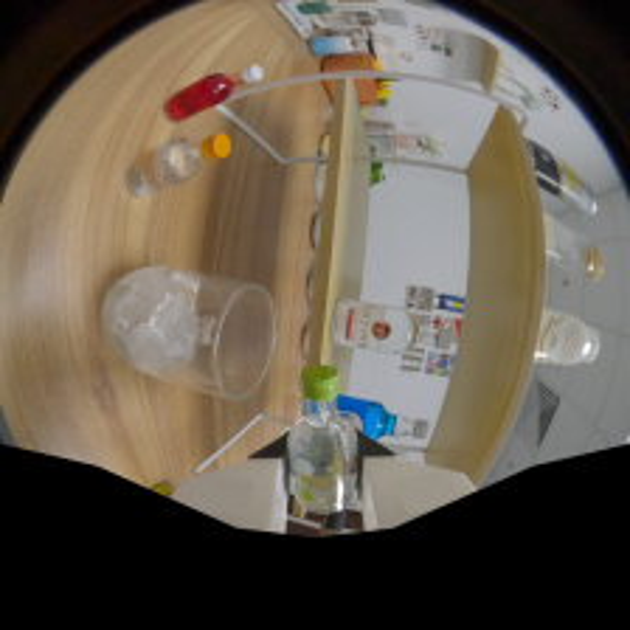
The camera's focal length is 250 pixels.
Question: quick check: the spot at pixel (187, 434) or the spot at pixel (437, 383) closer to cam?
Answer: The spot at pixel (187, 434).

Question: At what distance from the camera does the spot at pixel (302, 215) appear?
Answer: 50.6 cm.

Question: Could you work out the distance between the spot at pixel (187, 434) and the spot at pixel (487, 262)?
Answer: 41.5 cm.

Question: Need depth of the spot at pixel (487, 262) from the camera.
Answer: 22.6 cm.

